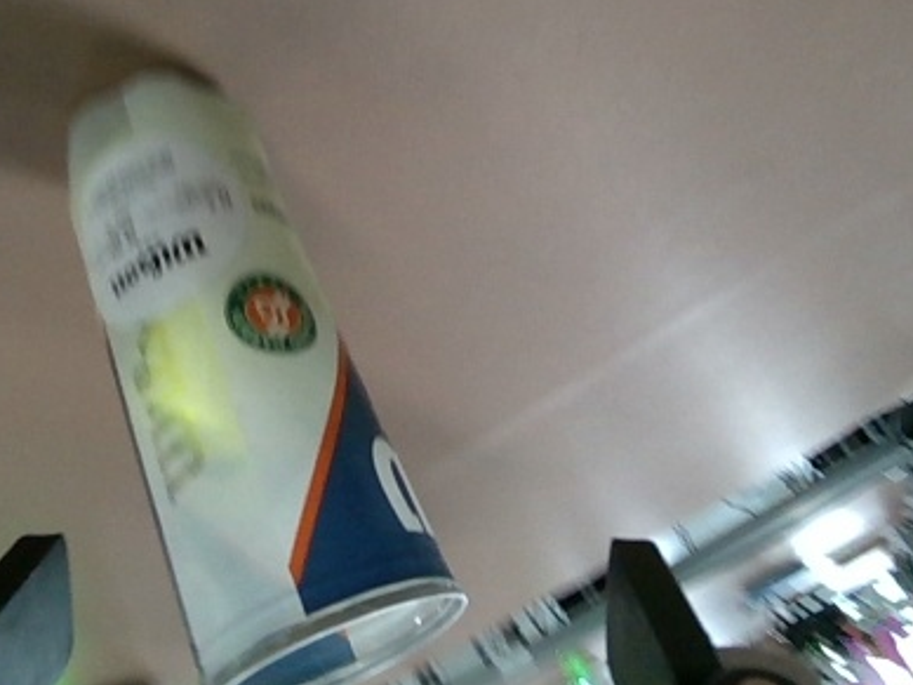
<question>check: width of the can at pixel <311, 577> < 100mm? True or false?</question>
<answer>true</answer>
